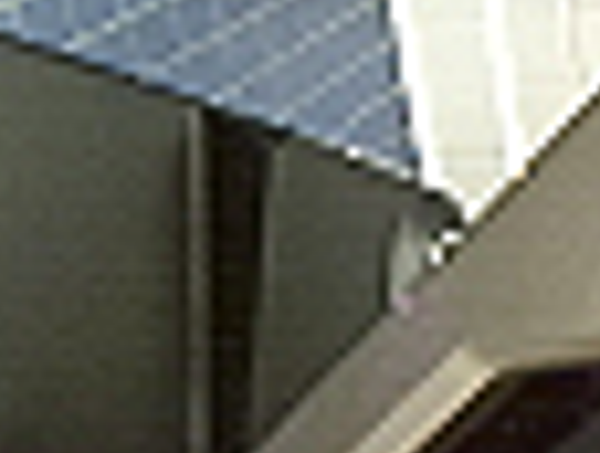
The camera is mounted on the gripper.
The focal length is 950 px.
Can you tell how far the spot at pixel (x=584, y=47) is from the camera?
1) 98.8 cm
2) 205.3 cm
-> 1
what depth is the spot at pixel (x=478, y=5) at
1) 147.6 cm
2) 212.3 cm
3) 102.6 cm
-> 3
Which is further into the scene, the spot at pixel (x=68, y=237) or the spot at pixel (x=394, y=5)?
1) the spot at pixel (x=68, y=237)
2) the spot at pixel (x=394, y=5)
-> 2
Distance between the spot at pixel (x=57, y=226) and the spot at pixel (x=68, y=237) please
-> 0.8 cm
